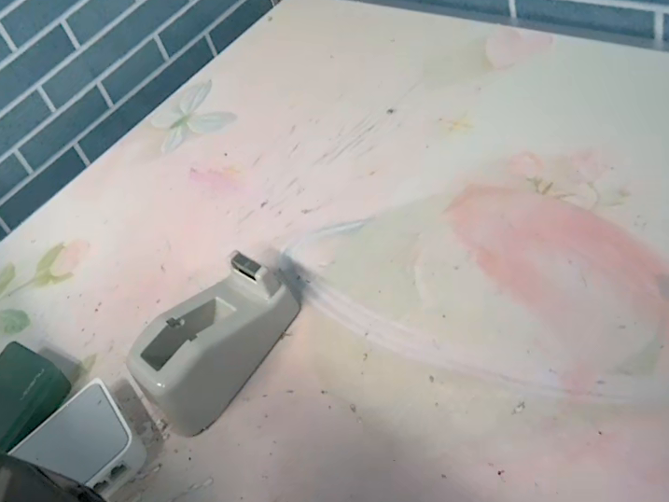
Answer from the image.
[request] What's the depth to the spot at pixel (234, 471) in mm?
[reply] That's 395 mm.
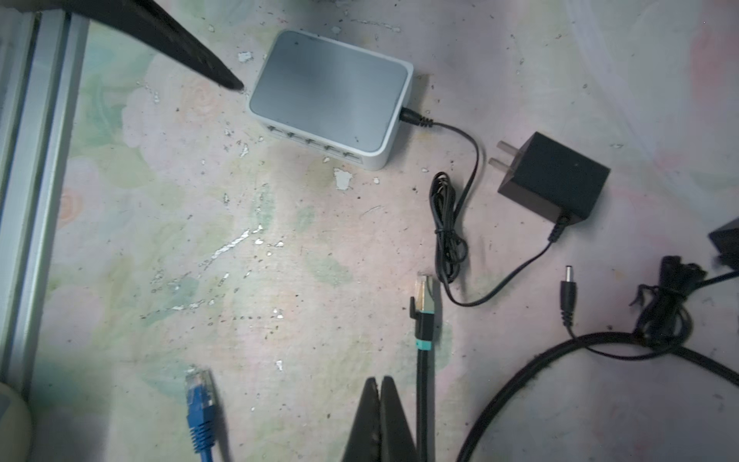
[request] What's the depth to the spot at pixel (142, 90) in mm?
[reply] That's 217 mm.
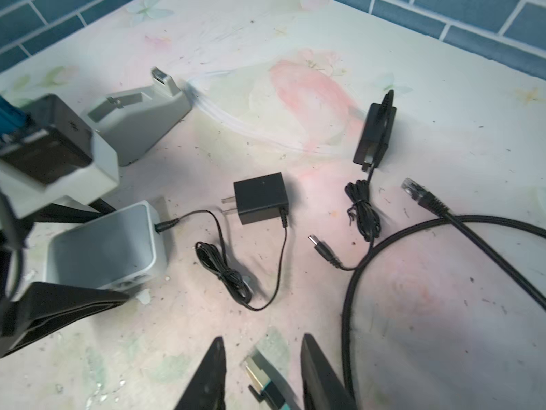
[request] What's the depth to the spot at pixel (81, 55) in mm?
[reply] That's 400 mm.
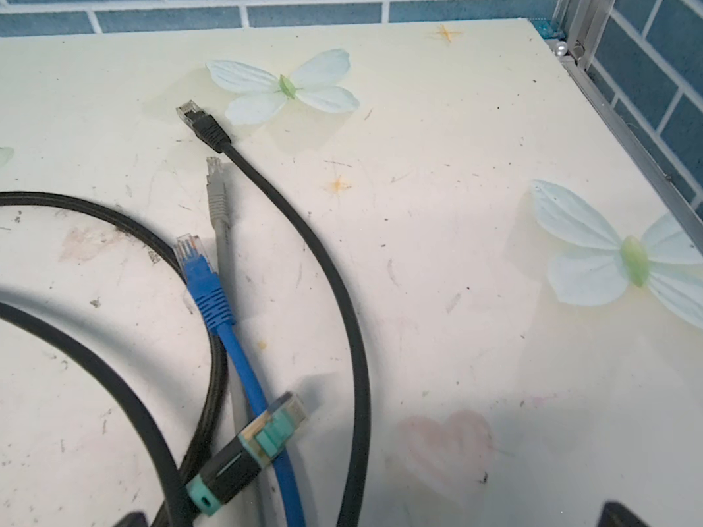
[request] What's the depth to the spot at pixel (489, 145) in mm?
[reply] That's 278 mm.
